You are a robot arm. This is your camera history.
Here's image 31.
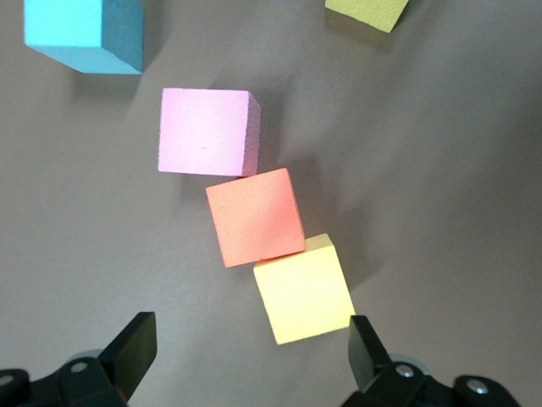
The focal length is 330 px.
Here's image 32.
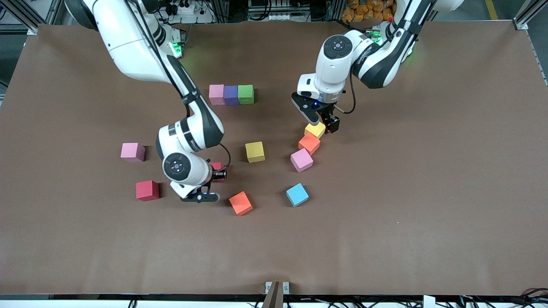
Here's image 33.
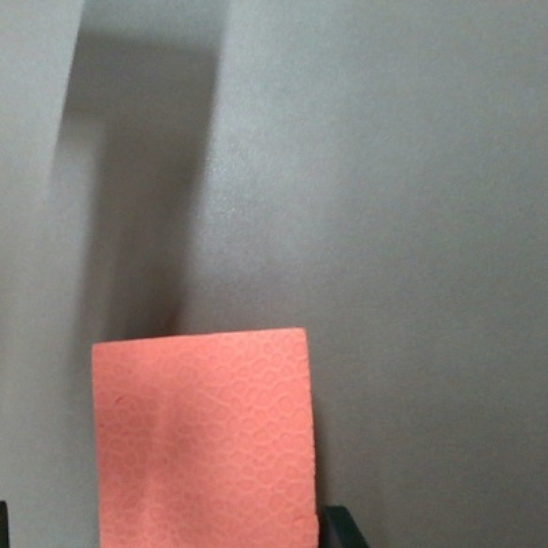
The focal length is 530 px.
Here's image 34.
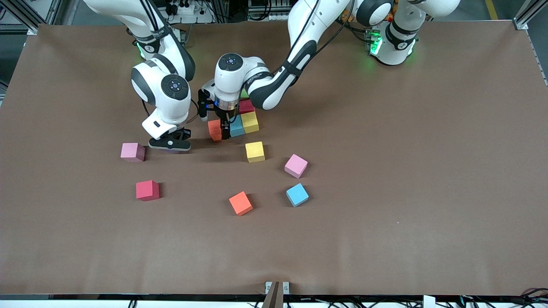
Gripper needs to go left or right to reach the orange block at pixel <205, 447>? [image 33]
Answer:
That's right.
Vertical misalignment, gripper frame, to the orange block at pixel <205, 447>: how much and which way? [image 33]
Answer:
It's 0.035 meters up.
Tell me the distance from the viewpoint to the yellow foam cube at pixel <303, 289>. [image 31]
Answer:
It's 0.236 meters away.
